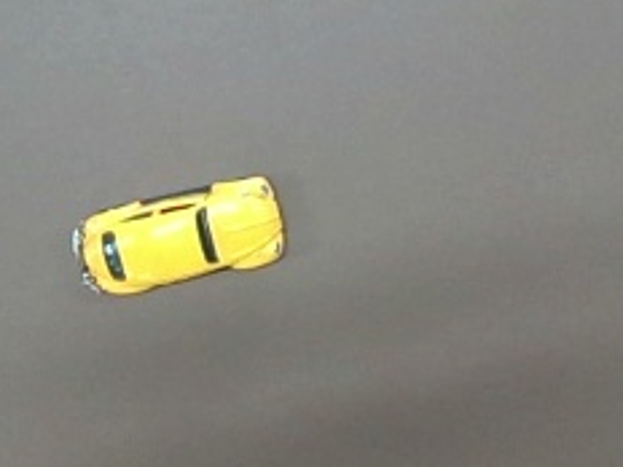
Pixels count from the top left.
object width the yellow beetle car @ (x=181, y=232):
4 centimeters
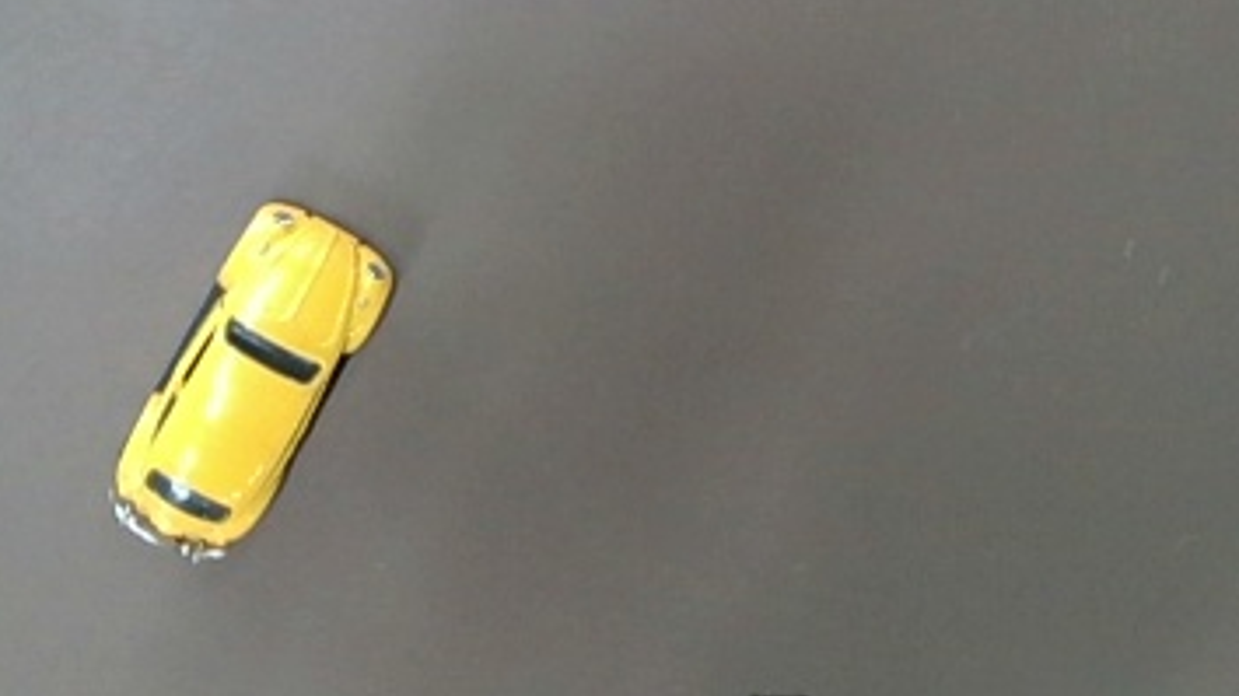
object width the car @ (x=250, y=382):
4 centimeters
